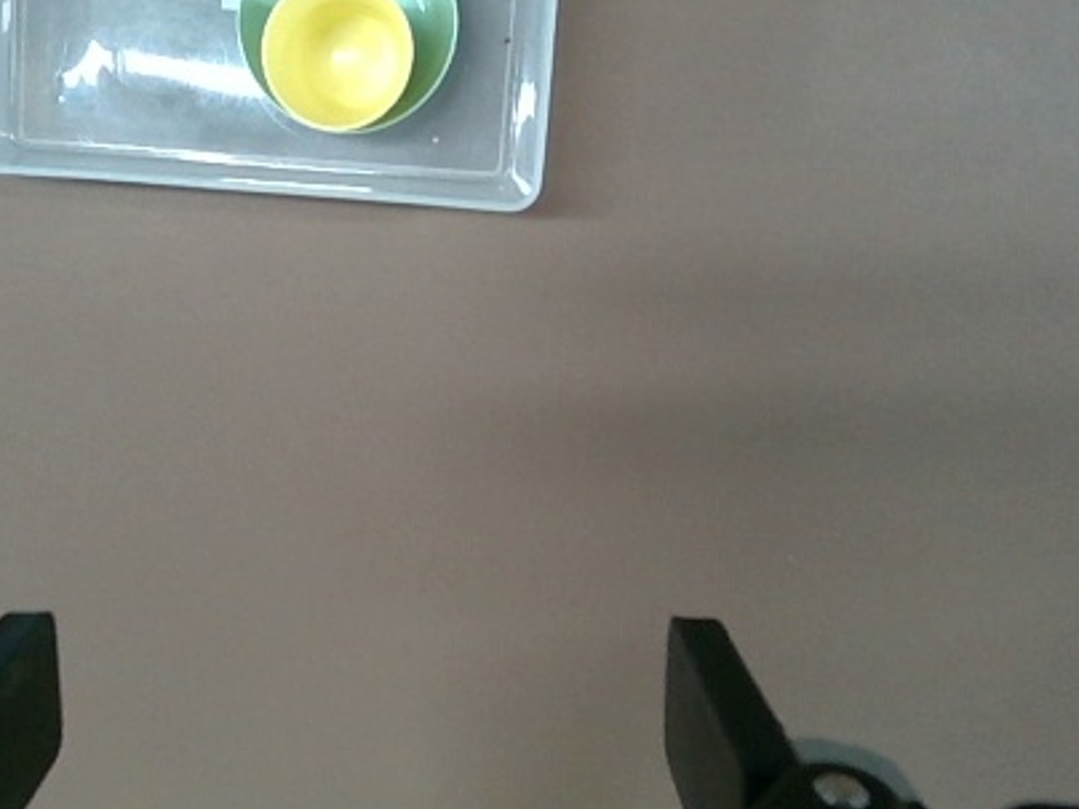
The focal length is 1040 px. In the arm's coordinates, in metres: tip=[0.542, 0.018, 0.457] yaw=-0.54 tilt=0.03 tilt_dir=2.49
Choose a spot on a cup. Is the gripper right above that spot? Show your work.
Cup: pixel (343, 57)
Where the gripper would land: (437, 327)
Gap right in the picture ≈ -0.044 m
Gap up in the picture ≈ 0.152 m
Picture right, in the arm's axes = (cos(yaw), sin(yaw)) = (cos(-0.54), sin(-0.54)) = (0.858, -0.514)
Picture up, in the arm's axes = (-sin(yaw), cos(yaw)) = (0.514, 0.858)
Move = gap right * picture right + gap up * picture up = -0.044 * (0.858, -0.514) + 0.152 * (0.514, 0.858) = (0.040, 0.153) m
Target = tip + move = (0.542, 0.018) + (0.040, 0.153) = (0.582, 0.171) m
Length of the move = sqrt(0.040^2 + 0.153^2) = 0.158 m
Lined up (within 0.02 m)? 0.158 >= 0.02, so no
